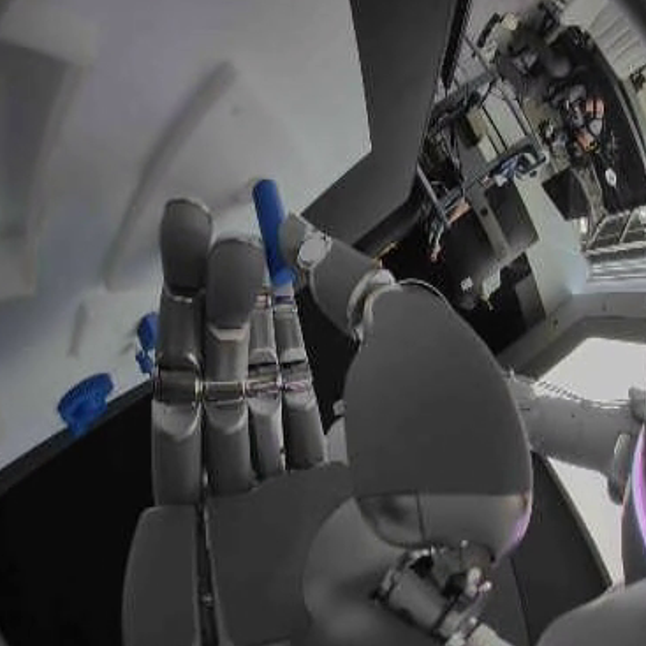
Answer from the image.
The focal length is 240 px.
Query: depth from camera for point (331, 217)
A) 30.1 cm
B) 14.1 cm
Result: A
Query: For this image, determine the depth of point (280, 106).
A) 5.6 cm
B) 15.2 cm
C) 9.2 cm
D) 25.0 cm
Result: C
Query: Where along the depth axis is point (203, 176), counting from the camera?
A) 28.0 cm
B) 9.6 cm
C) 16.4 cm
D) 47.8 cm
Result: B
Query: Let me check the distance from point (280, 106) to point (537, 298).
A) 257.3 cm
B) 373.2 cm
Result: B
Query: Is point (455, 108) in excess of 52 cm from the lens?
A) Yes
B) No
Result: A
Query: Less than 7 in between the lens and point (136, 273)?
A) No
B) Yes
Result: B
